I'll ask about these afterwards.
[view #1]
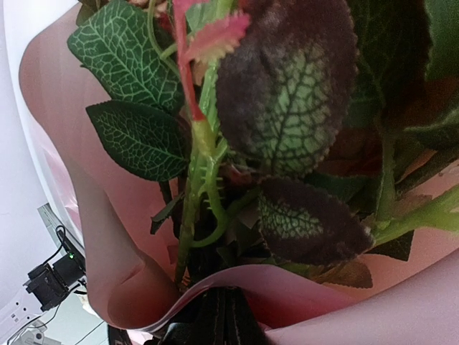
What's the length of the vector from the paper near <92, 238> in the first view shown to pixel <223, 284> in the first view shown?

4.7 cm.

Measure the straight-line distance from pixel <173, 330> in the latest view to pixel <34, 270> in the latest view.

50.8 cm.

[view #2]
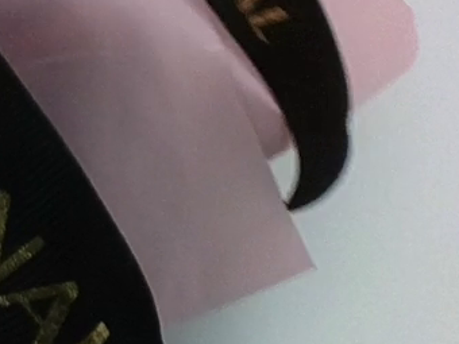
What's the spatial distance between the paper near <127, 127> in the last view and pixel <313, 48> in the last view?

4.9 cm.

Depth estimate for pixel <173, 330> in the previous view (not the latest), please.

6.3 cm.

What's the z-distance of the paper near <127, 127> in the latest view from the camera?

9.4 cm.

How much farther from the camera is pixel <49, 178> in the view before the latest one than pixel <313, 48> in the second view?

27.9 cm.

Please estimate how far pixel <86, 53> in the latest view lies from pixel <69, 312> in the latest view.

5.2 cm.

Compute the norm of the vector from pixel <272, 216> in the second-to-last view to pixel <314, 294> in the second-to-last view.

3.8 cm.

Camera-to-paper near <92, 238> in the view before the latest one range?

7.2 cm.

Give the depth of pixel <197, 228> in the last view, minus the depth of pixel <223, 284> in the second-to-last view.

2.5 cm.

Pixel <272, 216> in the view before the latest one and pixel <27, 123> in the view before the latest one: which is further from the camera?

Pixel <27, 123> in the view before the latest one.

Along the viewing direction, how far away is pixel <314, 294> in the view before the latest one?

7.6 cm.

